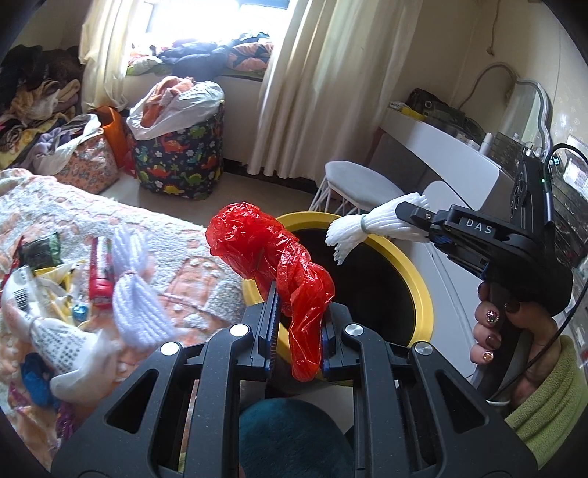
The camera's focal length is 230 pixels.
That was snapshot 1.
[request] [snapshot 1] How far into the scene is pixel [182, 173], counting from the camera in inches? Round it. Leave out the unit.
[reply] 39
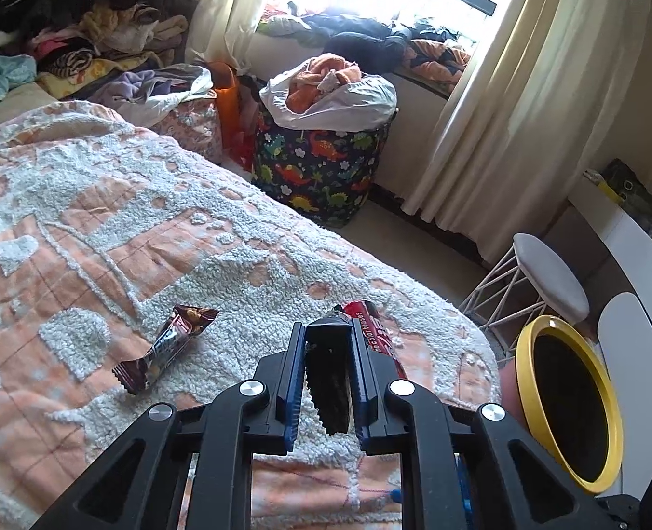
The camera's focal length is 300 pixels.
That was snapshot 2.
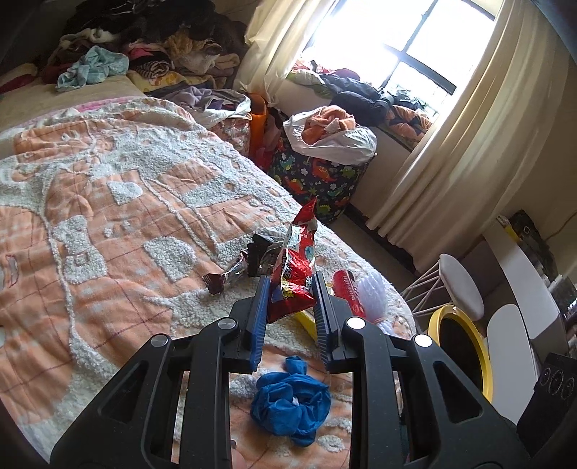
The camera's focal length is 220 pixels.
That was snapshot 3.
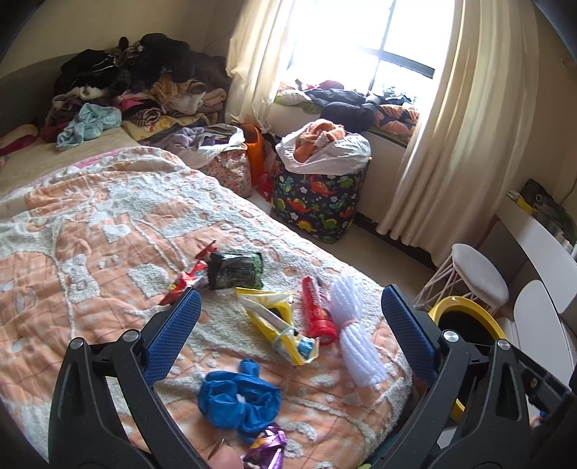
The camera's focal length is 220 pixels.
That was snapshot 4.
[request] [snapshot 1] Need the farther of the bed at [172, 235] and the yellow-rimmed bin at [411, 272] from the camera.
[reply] yellow-rimmed bin
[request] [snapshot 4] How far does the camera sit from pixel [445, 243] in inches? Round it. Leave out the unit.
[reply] 44
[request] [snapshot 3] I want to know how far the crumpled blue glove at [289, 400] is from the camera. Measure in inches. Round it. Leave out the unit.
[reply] 5
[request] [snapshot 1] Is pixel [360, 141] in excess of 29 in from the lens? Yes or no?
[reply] Yes.
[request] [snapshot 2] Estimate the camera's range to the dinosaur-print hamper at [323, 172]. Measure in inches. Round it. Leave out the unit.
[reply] 41
